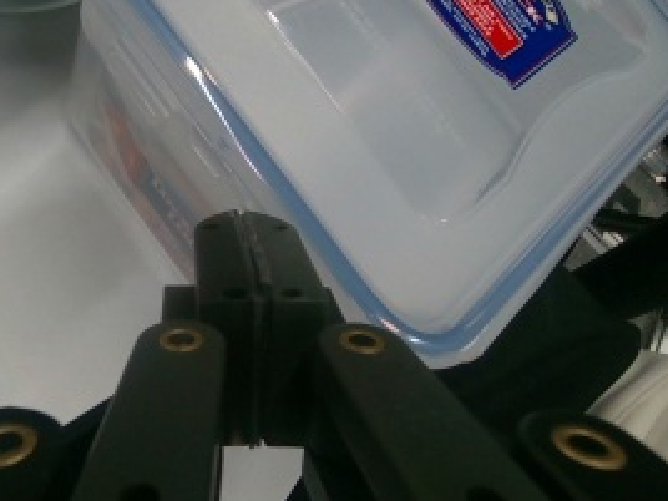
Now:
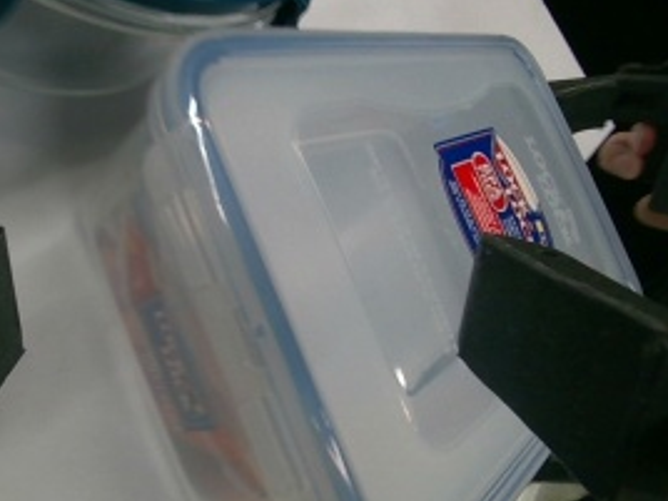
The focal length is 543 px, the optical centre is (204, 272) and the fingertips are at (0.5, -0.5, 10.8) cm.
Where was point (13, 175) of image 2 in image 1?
[8, 97]
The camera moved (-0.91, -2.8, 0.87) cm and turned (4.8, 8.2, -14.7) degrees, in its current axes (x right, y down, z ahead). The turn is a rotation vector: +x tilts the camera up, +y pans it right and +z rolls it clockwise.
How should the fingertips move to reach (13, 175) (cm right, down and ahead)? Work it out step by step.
Same point in image 1: (8, 97)
Lens distortion: small
With the camera's turn undone = (8, 97) rotated by (-4.8, -8.2, 14.7) degrees = (-29, 82)
Disparity in y = 82 - 175 = -93 px
Pixels from centre = 82 - 272 = -190 px
Depth = (focal length * move down - pixels from centre * move ahead) / disparity = (543 * (-2.8) - (-190) * 0.87) / (-93) = (-1520.4 - (-165.3)) / (-93) = -1355.1 / (-93) = 14.6 cm
Right of the camera = (x - centre x) * depth / focal length = (13 - 204) * 14.6 / 543 = -5.1 cm
Down from the camera = (y - centre y) * depth / focal length = (175 - 272) * 14.6 / 543 = -2.6 cm
From the fingertips = (right, down, depth) - fingertips = (-5.1, -2.6, 14.6) - (0.5, -0.5, 10.8) = (-5.6, -2.1, 3.8) cm
Between the fingers? no
